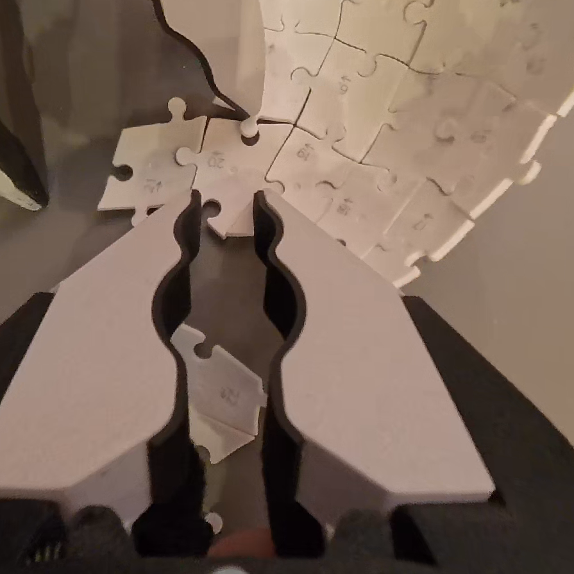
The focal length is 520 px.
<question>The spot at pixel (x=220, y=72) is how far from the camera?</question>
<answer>About 126 mm.</answer>
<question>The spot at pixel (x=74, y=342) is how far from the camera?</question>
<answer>About 81 mm.</answer>
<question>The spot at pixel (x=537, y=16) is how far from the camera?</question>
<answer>About 113 mm.</answer>
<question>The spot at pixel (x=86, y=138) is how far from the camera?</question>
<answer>About 159 mm.</answer>
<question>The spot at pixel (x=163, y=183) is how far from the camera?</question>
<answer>About 156 mm.</answer>
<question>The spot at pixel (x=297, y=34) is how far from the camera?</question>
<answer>About 150 mm.</answer>
